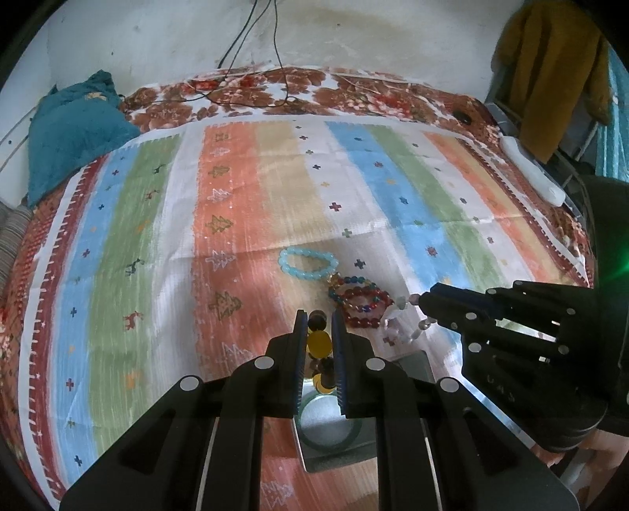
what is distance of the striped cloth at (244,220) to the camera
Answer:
35.5 cm
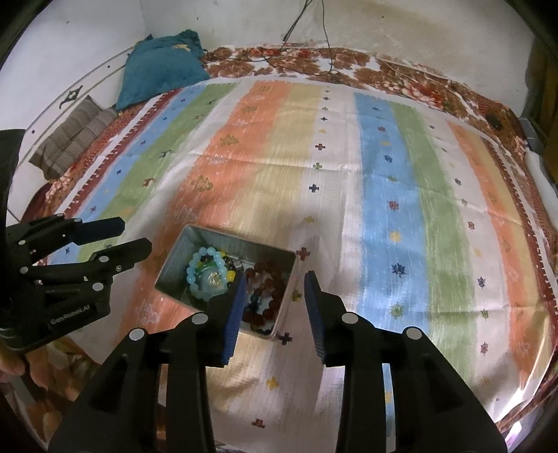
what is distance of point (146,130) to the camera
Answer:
49.0 cm
